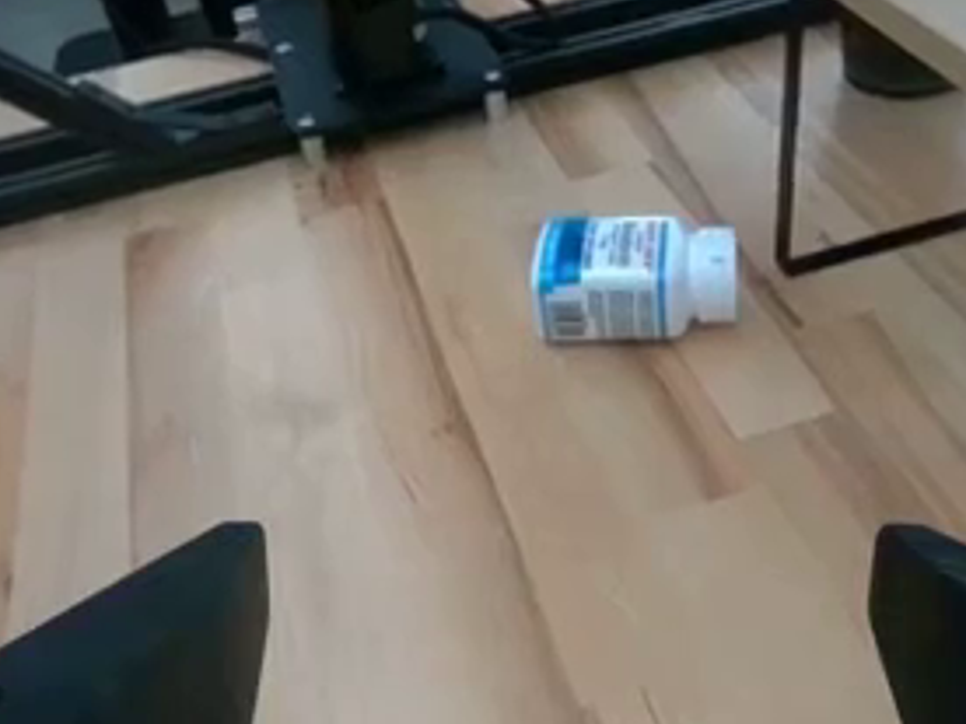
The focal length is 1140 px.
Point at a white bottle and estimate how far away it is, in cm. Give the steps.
Pixel: (635, 274)
Endpoints: (533, 279), (736, 279)
Apparent span = 736 − 533 = 203 px
True span ≈ 8.3 cm
Depth = focal length × true span ÷ apparent span = 1140 × 8.3 ÷ 203 = 46.6 cm
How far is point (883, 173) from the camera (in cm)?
55.5
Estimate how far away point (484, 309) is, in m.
0.51
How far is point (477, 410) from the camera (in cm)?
46.3
